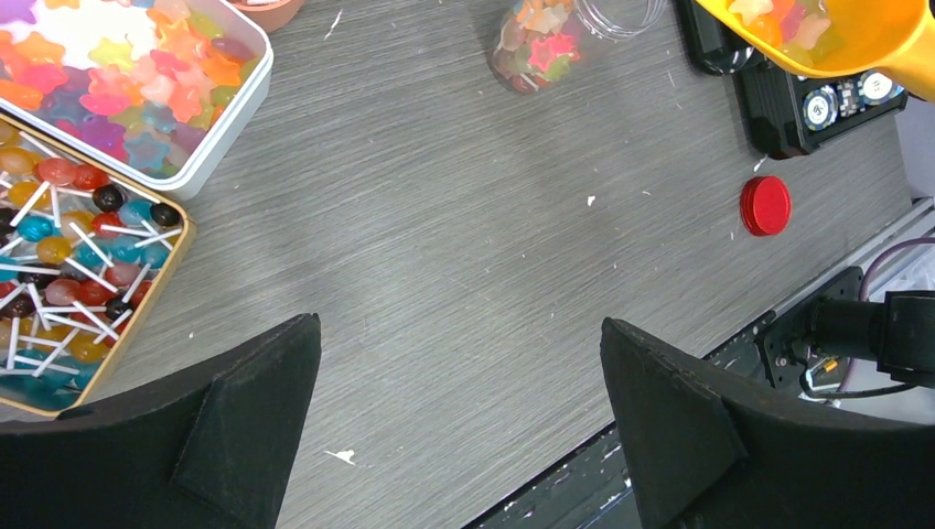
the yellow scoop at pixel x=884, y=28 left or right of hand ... right
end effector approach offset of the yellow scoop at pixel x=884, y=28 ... 152mm
